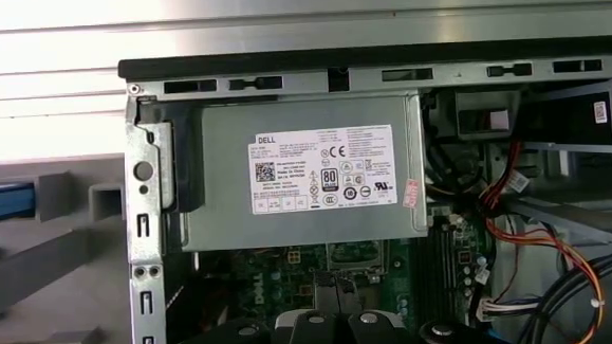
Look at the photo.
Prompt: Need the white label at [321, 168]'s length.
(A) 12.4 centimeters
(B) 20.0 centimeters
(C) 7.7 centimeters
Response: (C) 7.7 centimeters

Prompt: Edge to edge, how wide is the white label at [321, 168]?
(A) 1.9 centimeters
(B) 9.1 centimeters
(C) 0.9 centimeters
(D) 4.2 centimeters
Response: (D) 4.2 centimeters

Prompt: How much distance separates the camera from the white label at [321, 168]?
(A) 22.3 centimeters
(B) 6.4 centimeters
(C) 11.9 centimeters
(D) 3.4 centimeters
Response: (A) 22.3 centimeters

